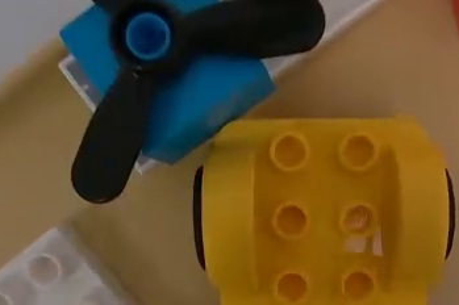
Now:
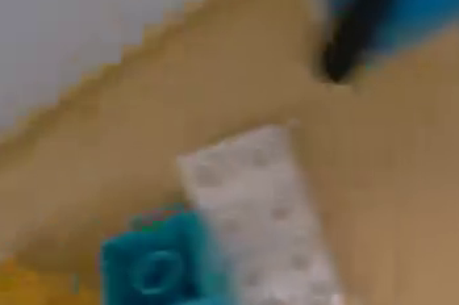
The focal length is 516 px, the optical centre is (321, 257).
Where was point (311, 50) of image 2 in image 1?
hidden
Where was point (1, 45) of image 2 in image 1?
out of view
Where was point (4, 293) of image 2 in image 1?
out of view
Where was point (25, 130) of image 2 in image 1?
out of view
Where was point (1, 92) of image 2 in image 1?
out of view
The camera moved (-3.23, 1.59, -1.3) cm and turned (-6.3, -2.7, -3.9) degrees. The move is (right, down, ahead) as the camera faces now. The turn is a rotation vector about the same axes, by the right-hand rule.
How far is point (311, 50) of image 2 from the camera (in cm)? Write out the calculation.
In image 1: hidden, so can't triangulate
Estimated depth: about 15.6 cm
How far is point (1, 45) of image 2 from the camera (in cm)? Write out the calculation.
In image 1: out of view, so can't triangulate
Estimated depth: about 15.7 cm
